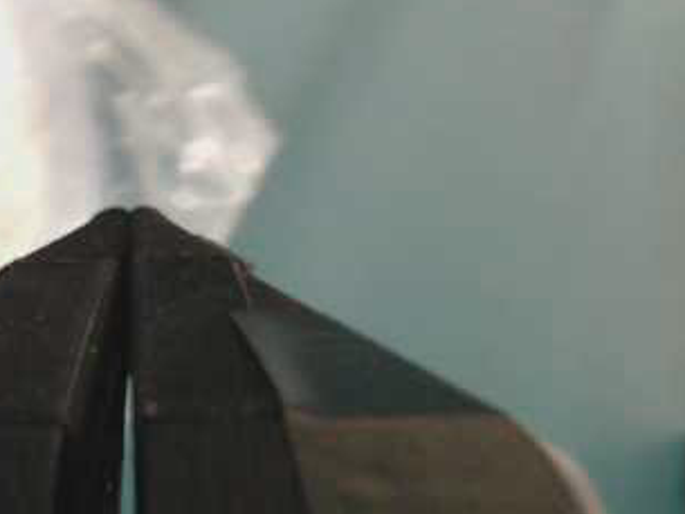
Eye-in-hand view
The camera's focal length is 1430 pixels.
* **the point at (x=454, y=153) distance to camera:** 19.2 inches.
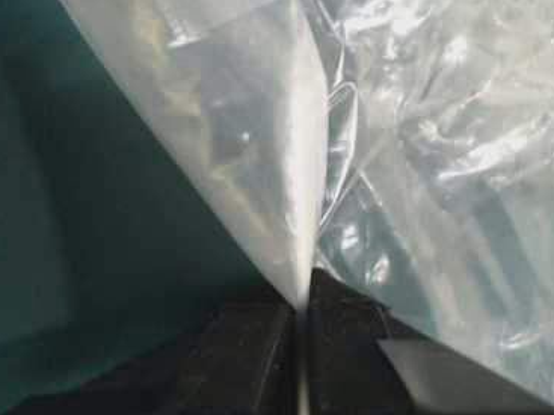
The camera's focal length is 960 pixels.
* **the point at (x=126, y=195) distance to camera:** 5.1 inches.
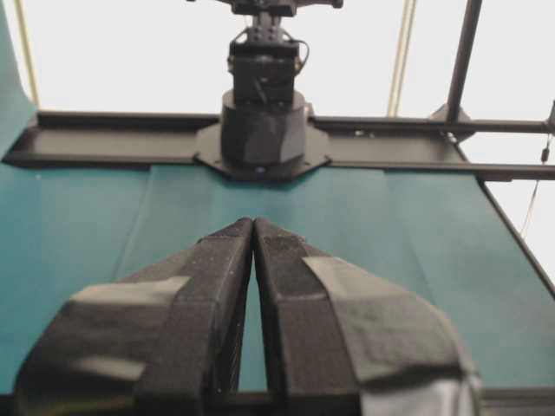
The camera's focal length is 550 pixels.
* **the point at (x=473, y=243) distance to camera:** 26.9 inches.
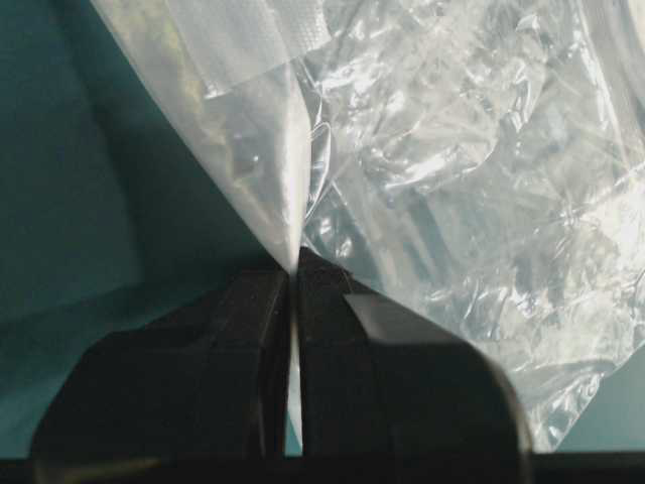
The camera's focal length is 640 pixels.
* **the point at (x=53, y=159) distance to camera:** 4.4 inches.
